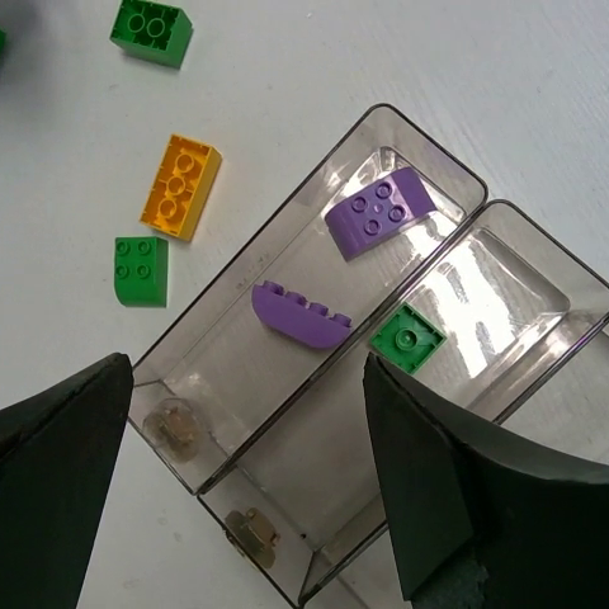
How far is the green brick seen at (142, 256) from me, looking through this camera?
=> Approx. 33.8 centimetres
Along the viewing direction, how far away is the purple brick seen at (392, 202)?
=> Approx. 29.6 centimetres
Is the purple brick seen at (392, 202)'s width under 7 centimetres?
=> Yes
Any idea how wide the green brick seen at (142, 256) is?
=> Approx. 3.6 centimetres
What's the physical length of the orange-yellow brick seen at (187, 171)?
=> Approx. 6.4 centimetres
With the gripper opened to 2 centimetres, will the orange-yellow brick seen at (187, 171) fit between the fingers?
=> No
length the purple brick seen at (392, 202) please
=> Approx. 6.3 centimetres
